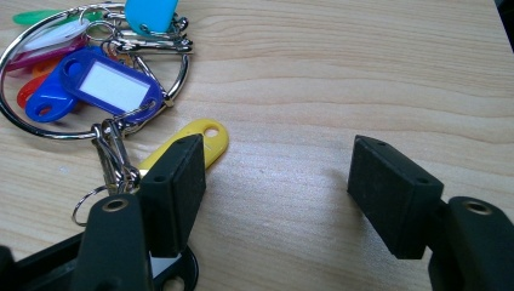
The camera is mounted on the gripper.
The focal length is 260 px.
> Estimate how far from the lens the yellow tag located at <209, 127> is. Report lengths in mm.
121 mm from the camera.
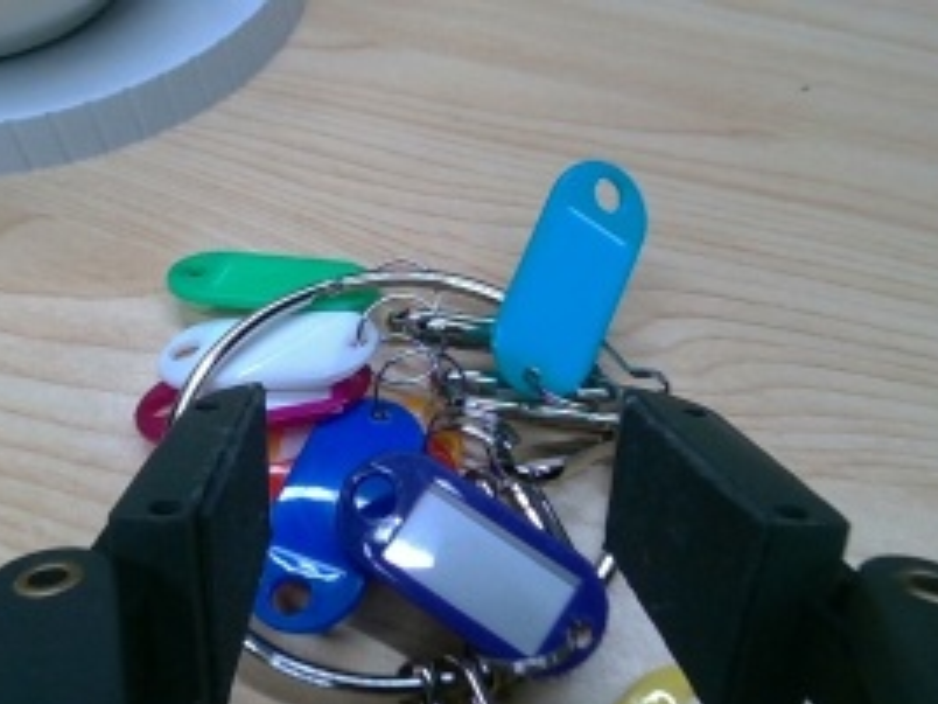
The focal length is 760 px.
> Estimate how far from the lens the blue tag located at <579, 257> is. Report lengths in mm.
142 mm from the camera.
